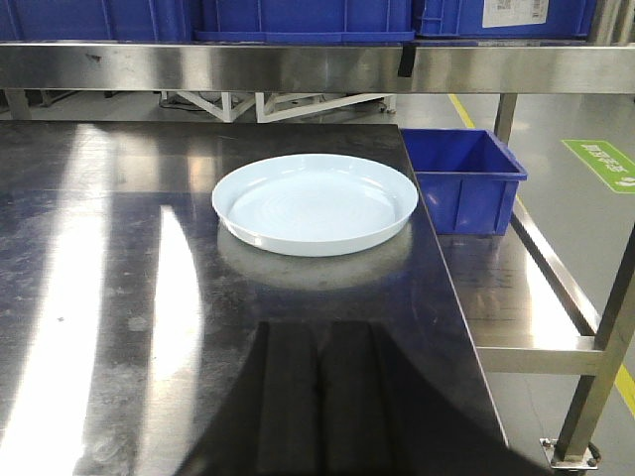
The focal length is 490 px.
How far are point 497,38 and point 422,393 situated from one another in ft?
2.601

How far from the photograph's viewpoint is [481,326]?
0.922 meters

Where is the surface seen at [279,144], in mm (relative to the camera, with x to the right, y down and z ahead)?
(-50, -96, 612)

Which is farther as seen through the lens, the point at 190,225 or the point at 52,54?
the point at 52,54

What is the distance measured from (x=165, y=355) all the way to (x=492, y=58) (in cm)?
51.3

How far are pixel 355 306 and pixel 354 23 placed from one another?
56.6 cm

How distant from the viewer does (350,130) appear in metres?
0.657

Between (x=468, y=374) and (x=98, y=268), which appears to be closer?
(x=468, y=374)

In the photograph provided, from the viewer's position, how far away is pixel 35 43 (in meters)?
0.656

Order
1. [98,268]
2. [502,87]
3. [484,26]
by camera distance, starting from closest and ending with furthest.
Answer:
1. [98,268]
2. [502,87]
3. [484,26]

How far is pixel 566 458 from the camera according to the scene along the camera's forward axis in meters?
0.970

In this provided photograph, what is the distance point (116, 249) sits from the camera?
15.71 inches

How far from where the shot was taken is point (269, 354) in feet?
0.317

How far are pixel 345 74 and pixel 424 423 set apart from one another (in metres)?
0.602

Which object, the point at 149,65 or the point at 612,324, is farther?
the point at 612,324

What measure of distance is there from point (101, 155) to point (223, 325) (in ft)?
1.166

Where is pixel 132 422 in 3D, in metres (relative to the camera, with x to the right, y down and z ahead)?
(-0.096, 0.105, 0.254)

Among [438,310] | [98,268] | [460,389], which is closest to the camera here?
[460,389]

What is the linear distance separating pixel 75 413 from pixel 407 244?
0.858 ft

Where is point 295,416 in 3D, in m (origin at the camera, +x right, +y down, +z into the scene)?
(-0.004, 0.032, 0.079)

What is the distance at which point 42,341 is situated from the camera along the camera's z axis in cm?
30.8

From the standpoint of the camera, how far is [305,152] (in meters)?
0.588

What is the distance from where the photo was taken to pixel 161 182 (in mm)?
507
